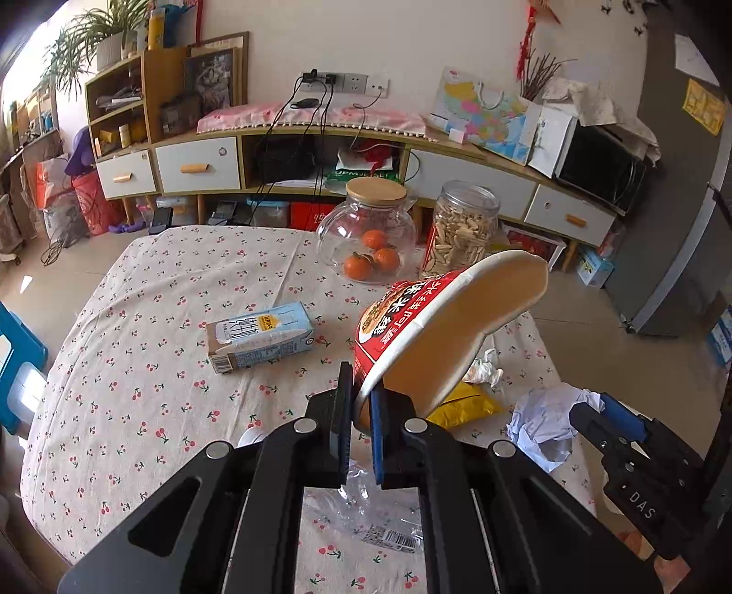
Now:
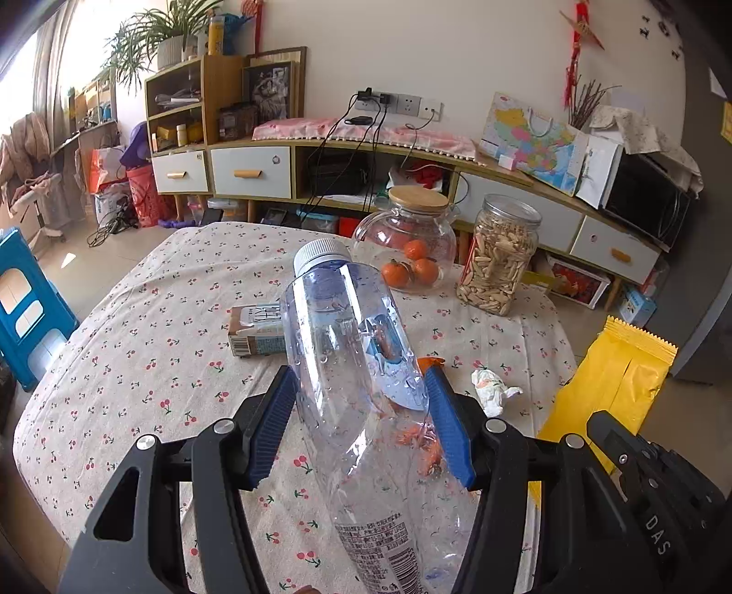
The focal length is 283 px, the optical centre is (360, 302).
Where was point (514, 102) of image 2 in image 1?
[463, 76]
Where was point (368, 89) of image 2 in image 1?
[314, 71]
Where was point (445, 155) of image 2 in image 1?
[395, 133]
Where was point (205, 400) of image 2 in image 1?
[198, 423]
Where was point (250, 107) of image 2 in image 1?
[193, 98]
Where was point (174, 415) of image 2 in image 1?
[172, 443]
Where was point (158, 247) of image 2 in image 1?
[116, 263]
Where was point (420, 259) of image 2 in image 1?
[381, 249]
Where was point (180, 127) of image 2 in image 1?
[122, 128]
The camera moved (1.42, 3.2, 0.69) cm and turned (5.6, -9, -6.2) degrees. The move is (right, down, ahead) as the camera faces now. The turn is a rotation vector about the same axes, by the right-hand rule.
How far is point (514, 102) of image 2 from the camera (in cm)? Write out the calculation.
Same point in image 1: (463, 76)
Lens distortion: too large to triangulate
Estimated depth ≈ 75.1 cm
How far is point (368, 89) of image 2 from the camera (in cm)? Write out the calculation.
Same point in image 1: (314, 71)
Lens distortion: too large to triangulate
Estimated depth ≈ 81.6 cm
